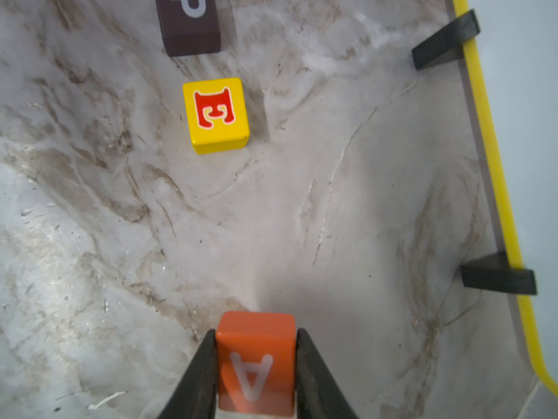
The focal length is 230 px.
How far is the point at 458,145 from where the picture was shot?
0.562ft

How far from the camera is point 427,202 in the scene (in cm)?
16.4

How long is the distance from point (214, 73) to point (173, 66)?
2.2cm

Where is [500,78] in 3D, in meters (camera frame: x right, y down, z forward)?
(0.124, -0.069, 0.145)

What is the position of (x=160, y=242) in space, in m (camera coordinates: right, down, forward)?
(-0.064, 0.017, 0.121)

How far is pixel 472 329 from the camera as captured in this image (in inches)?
6.75

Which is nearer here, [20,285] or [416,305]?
[20,285]

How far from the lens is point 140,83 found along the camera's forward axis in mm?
120

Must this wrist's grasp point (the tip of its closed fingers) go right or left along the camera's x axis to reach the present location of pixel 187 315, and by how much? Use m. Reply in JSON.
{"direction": "left", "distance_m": 0.041}

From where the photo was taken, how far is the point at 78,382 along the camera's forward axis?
0.110 meters

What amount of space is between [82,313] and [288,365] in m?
0.107

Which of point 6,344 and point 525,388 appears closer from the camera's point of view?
point 6,344

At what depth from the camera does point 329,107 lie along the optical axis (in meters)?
0.148

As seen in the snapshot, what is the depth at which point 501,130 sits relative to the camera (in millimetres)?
149

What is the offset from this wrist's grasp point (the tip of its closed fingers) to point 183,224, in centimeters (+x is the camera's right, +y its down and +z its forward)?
(-4.4, -4.2, 2.9)

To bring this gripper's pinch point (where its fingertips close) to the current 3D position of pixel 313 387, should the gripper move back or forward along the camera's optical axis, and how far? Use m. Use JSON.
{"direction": "back", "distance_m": 0.026}

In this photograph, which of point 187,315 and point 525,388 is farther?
point 525,388

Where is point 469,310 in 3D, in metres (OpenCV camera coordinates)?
(0.126, 0.063, 0.171)

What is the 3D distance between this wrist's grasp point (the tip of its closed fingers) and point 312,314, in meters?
0.055

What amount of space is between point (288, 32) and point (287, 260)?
0.417 feet

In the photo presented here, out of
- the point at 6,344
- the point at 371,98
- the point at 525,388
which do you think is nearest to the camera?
the point at 6,344

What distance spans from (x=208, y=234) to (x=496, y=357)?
0.209 meters

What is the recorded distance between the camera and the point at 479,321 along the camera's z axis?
0.567ft

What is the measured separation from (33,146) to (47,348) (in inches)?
3.71

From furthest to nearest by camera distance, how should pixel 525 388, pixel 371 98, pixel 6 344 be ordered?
pixel 525 388, pixel 371 98, pixel 6 344

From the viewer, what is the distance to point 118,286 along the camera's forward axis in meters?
0.115

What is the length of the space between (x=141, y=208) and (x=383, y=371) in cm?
17.1
